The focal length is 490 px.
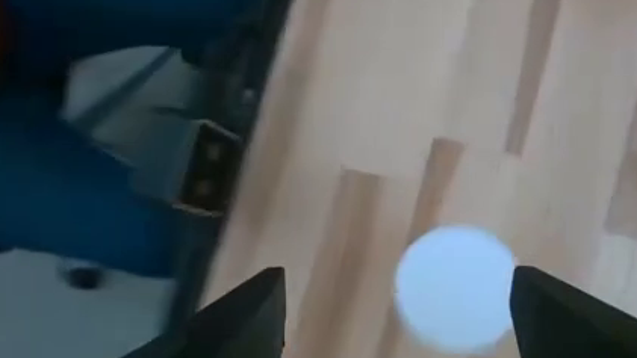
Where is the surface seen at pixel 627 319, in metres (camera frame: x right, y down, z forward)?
(0.049, 0.022, 0.073)

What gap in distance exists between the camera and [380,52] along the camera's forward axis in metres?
0.252

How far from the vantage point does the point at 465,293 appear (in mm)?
157

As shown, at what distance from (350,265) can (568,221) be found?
102 millimetres

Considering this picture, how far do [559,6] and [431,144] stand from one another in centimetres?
8.9

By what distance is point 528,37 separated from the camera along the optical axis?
231mm

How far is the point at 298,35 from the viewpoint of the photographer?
0.268 m

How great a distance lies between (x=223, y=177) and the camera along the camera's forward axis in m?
0.243

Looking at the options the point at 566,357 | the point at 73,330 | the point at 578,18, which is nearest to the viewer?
the point at 566,357

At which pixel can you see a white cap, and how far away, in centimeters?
(456,289), 15.8 centimeters

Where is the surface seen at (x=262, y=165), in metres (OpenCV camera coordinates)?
(-0.029, -0.007, 0.260)

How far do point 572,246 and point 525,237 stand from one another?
2.0 centimetres

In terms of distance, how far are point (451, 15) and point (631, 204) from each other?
4.85 inches

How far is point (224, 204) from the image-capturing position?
25.1 centimetres

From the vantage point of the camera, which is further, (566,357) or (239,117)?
(239,117)

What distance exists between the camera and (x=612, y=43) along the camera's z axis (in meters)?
0.219

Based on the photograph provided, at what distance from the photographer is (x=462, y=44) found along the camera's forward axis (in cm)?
24.0

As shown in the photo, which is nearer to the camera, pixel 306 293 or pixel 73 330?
pixel 306 293
